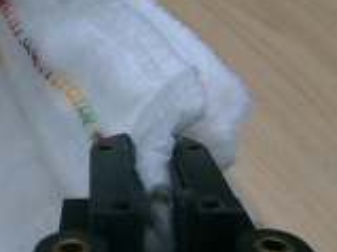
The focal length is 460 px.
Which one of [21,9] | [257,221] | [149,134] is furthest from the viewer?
[257,221]

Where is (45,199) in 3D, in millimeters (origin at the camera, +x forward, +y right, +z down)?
(178, -49, 30)

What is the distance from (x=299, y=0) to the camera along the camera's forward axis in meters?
0.283

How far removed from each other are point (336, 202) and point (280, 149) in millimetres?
32

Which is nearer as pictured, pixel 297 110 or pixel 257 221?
pixel 257 221

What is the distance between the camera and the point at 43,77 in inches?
4.49

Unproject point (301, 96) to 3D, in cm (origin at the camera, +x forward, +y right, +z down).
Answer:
(23.7, 6.4, -1.4)

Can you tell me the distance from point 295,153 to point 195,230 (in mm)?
152

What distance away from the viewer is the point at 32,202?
0.580ft

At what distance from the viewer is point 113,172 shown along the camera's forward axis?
0.082 m

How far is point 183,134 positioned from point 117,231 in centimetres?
3.6

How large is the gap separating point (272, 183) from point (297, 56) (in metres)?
0.083

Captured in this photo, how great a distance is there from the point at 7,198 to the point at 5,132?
3.3 centimetres

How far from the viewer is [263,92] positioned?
23.4 centimetres

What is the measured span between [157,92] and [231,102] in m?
0.019

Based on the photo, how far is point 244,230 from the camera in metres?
0.073

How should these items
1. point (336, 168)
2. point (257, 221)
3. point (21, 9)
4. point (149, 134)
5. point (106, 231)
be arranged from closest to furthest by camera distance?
point (106, 231) < point (149, 134) < point (21, 9) < point (257, 221) < point (336, 168)

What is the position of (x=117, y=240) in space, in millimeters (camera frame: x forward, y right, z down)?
(71, -8, 18)

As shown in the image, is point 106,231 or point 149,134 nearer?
point 106,231

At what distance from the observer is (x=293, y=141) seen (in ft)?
0.719

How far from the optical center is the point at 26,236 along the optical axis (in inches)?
6.58

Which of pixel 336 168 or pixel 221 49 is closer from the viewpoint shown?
pixel 336 168

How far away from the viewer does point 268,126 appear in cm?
22.2
